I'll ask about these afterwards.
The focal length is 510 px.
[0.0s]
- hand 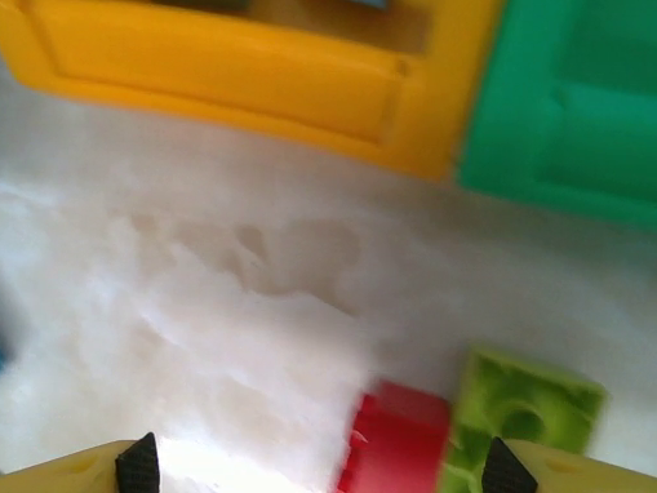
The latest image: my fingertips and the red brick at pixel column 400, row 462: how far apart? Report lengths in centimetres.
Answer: 3.4 centimetres
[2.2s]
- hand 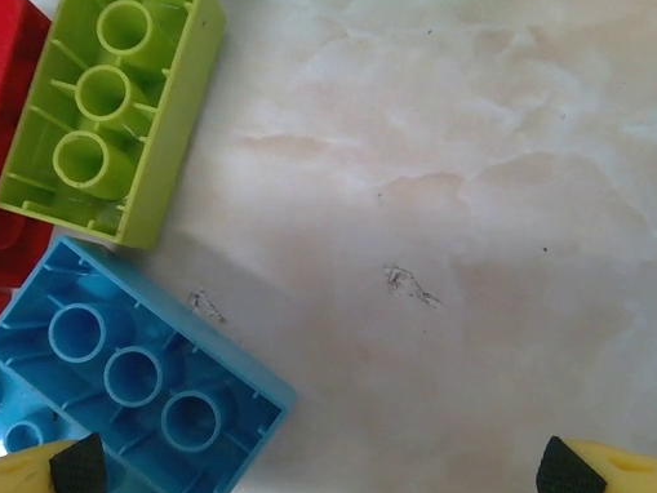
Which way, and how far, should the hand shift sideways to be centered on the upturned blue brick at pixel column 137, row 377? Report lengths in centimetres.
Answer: 4.2 centimetres left
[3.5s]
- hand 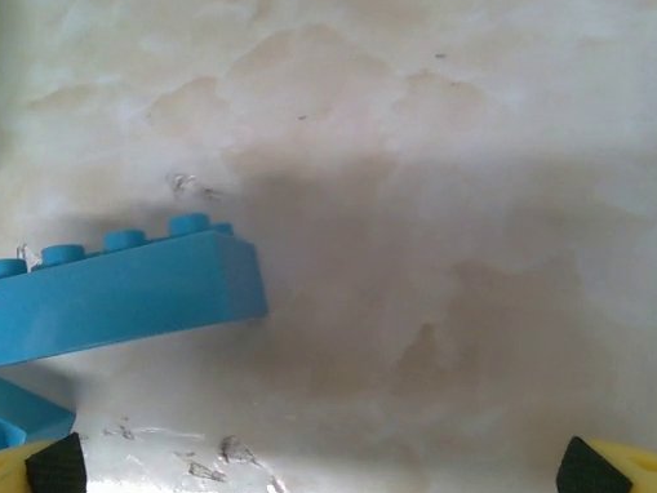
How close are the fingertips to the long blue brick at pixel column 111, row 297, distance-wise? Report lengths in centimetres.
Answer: 5.6 centimetres
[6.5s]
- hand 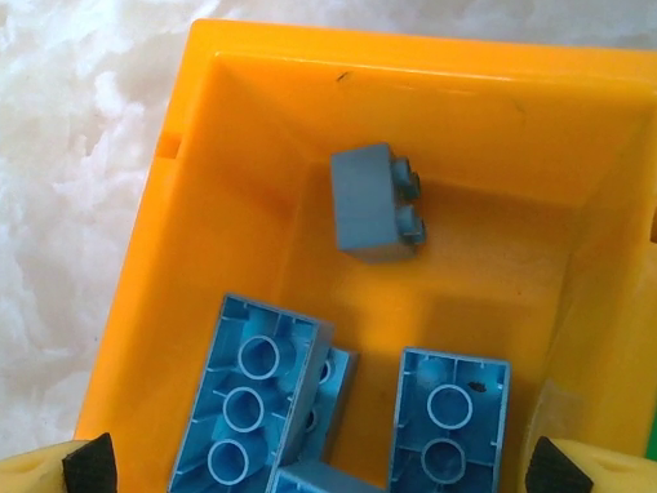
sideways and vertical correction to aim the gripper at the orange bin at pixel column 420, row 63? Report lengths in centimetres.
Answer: 2.3 centimetres right / 6.5 centimetres up
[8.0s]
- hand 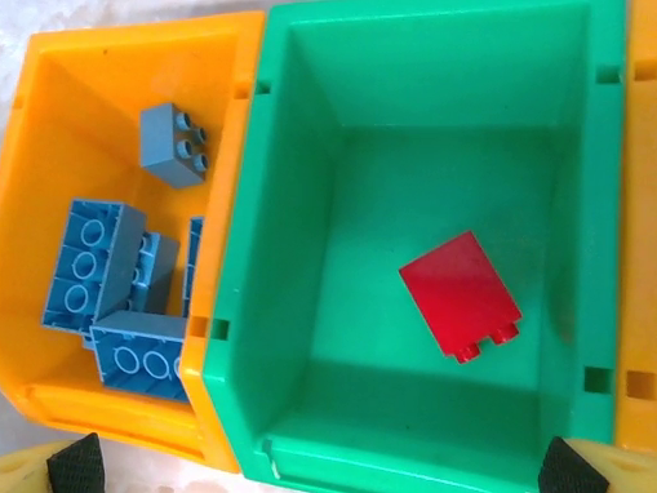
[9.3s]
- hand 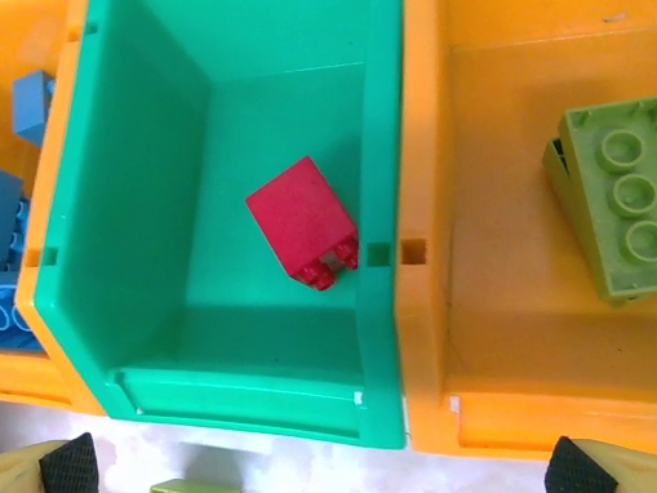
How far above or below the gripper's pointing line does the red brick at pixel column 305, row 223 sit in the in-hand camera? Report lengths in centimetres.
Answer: 0.5 centimetres up
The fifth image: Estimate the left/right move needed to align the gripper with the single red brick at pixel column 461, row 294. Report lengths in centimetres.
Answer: 5.4 centimetres right
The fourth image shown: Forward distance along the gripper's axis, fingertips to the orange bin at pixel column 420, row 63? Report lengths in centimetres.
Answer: 5.4 centimetres
